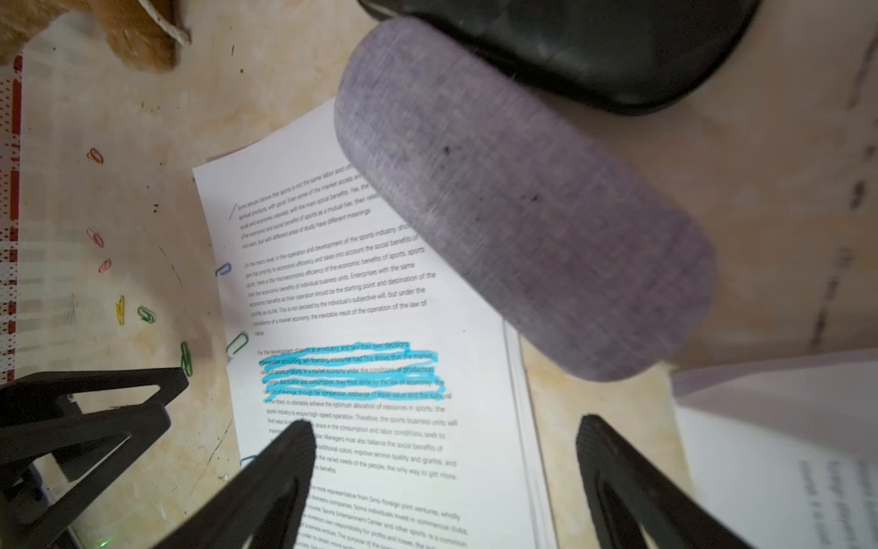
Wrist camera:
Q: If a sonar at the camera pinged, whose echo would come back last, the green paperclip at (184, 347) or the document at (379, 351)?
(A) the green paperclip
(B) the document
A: (A)
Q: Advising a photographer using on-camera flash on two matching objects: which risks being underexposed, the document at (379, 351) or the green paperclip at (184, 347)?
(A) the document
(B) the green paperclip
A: (B)
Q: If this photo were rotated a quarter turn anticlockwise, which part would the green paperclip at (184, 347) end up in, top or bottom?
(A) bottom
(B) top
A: (A)
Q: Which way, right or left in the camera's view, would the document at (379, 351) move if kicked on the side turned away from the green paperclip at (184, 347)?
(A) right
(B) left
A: (B)
